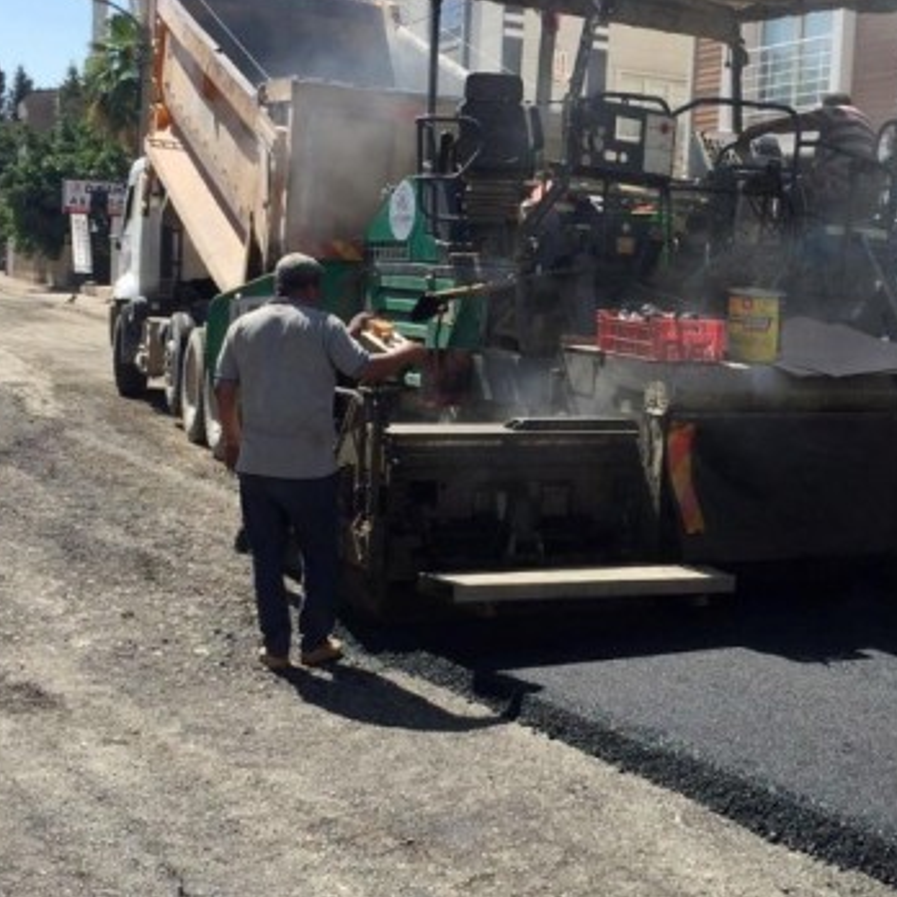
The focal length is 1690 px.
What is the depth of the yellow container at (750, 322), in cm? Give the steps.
Edge pixels: (752, 288), (752, 364)
Physical size ≈ 31.7 cm
Size in the image = 364 - 288 = 76 px
Distance = focal length · physical size / size in the image = 1690 · 31.7 / 76 = 704.9 cm
